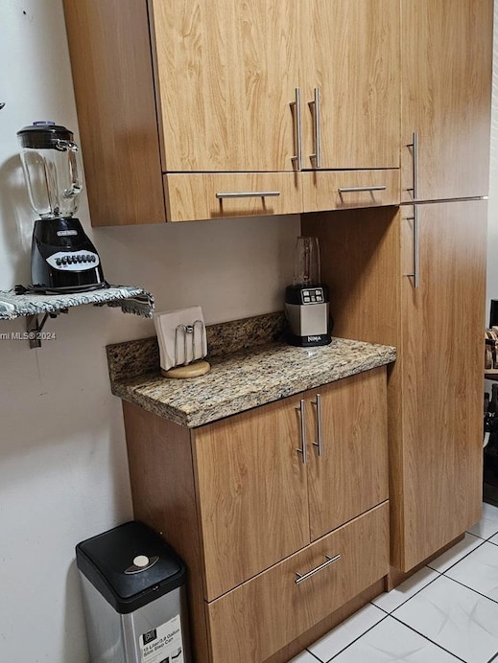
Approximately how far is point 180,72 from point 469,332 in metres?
1.41

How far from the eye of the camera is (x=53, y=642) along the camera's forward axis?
1.61m

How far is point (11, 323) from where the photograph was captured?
1.45 metres

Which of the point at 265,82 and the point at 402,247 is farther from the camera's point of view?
the point at 402,247

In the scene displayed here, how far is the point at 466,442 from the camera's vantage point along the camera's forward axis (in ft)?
7.07

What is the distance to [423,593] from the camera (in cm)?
202

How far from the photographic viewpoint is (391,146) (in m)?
1.71

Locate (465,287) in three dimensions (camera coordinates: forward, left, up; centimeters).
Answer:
(202, -79, 16)

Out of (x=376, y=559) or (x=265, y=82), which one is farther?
(x=376, y=559)

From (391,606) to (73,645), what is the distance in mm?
1089

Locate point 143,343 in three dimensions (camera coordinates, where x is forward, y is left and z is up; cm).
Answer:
(170, 33, -4)

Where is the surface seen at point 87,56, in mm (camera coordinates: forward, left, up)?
(1414, 415, 710)

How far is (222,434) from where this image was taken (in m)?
1.41

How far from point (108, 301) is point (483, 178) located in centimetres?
146

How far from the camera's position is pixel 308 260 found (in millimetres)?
2025

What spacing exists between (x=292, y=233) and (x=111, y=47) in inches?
36.8

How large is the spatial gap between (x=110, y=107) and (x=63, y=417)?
85 centimetres

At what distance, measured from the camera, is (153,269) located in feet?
5.57

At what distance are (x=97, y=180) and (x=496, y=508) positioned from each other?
2261 millimetres

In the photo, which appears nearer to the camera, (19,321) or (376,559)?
(19,321)

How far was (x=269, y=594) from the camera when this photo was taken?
62.0 inches
